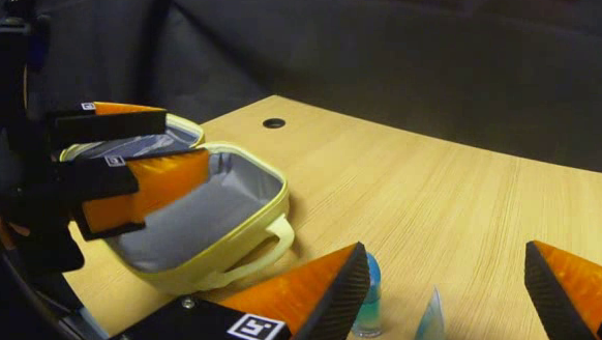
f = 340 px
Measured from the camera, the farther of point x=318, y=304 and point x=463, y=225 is point x=463, y=225.
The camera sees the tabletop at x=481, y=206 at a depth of 45.0 centimetres.
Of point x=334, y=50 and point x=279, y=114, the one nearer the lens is point x=334, y=50.
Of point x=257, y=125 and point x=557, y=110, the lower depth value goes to point x=557, y=110.
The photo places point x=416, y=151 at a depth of 60.2 centimetres.
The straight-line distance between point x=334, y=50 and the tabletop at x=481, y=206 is 45.8 centimetres.
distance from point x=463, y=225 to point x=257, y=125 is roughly 49.7 centimetres
